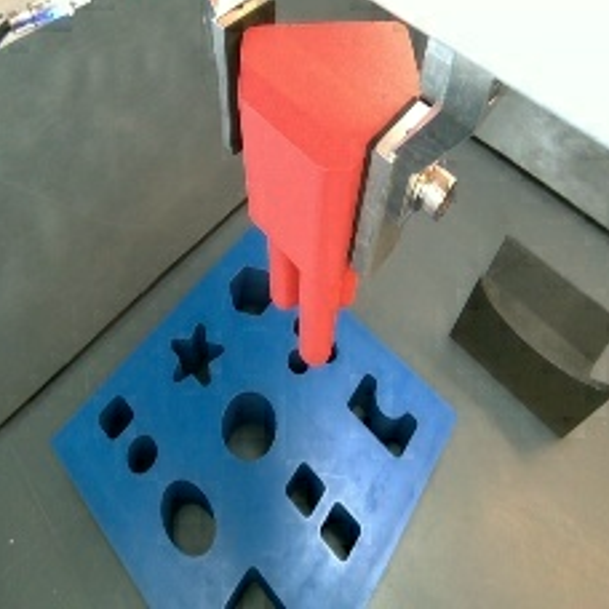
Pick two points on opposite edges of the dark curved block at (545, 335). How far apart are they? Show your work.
Physical size ≈ 11.0 cm
Endpoints: (505, 387), (578, 293)
Size in pixels = √((578 - 505)² + (387 - 293)²) = 119 px
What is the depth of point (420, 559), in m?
0.34
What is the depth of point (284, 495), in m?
0.31
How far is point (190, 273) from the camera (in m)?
0.46
